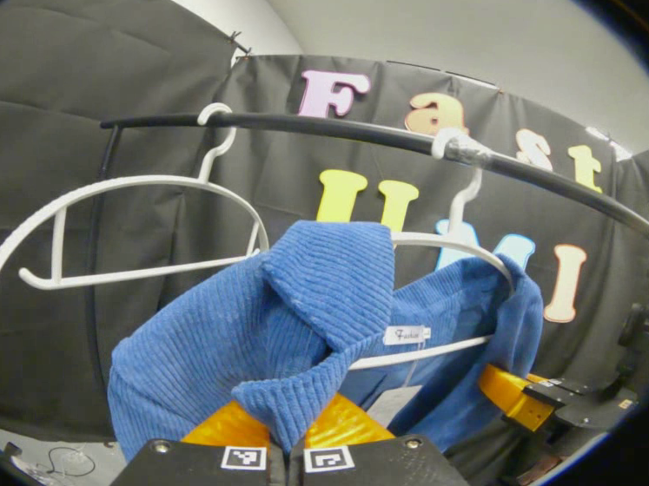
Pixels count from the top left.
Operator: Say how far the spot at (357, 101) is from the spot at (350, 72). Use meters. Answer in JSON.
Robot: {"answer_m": 0.194}
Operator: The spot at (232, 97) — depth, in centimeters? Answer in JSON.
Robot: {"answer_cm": 97.4}
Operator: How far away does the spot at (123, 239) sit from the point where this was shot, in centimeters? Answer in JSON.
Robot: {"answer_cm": 71.8}
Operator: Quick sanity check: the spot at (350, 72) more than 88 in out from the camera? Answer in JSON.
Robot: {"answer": false}
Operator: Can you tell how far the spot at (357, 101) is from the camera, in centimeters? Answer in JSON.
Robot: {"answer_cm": 96.7}
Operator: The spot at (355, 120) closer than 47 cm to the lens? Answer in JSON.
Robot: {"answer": false}
